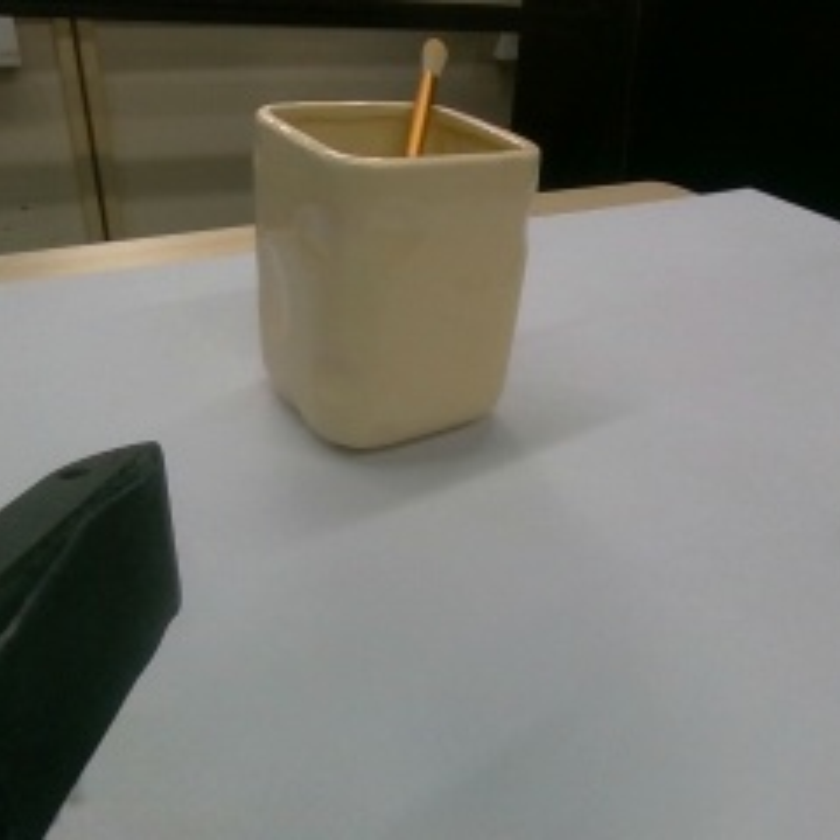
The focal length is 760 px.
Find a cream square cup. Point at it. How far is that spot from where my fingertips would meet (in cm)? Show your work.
Where the fingertips would meet: pixel (525, 463), depth ≈ 11.2 cm
Cream square cup: pixel (390, 232), depth ≈ 23.3 cm
Ahead = object depth - fingertip depth = 23.3 - 11.2 = 12.1 cm
Right of the fingertips ≈ -3.0 cm
Down from the fingertips ≈ -6.4 cm
Straight-line distance = √(ahead² + right² + down²) = √(12.1² + (-3.0)² + (-6.4)²) = 14.0 cm
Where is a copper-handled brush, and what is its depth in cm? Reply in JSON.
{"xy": [435, 54], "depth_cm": 29.5}
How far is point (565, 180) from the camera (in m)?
1.522
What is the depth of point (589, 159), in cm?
151.4
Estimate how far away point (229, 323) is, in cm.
36.0
